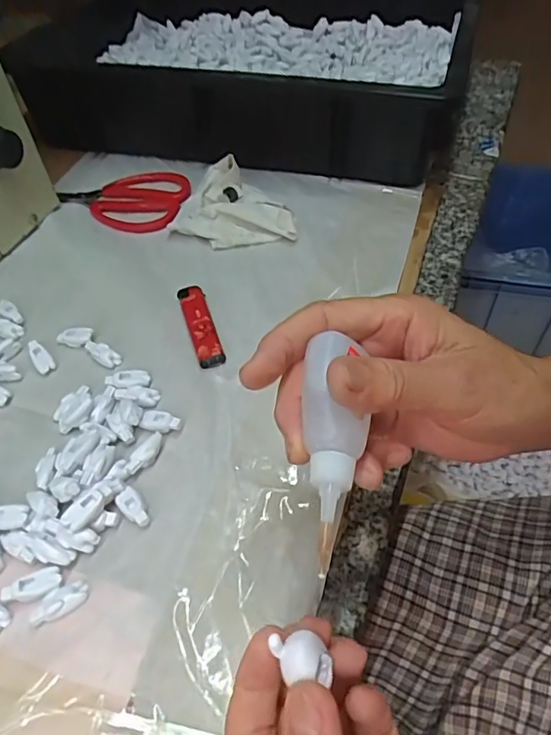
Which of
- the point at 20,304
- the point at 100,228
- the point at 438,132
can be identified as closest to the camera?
the point at 20,304

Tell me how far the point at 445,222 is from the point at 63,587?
0.40 meters

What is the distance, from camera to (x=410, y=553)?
0.35m

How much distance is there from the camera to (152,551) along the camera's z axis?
281mm

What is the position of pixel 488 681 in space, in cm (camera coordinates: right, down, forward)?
(12.4, 18.2, 30.3)

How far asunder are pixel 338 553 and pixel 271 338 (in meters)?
0.14

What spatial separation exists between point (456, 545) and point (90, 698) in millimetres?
240

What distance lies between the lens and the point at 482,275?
3.525 feet

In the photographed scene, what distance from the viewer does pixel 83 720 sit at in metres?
0.23

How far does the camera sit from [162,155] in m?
0.55

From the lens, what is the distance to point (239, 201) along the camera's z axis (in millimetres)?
458

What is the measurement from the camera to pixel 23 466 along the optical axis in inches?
12.76

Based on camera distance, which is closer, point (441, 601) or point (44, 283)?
point (441, 601)

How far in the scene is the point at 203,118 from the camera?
0.49 m

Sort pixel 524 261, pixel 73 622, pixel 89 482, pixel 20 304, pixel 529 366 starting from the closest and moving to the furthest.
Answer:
pixel 529 366 → pixel 73 622 → pixel 89 482 → pixel 20 304 → pixel 524 261

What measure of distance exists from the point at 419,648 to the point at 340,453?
213 millimetres

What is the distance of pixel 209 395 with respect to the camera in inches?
13.62

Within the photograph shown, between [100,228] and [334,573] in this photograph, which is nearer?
[334,573]

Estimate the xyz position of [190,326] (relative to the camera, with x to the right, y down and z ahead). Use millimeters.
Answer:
(-62, -30, 379)

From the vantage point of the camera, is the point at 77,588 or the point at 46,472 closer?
the point at 77,588

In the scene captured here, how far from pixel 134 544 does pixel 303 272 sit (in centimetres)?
23.9

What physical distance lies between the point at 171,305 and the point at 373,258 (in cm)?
16.5

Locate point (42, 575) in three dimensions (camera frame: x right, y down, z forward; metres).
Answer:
(-0.121, 0.108, 0.270)
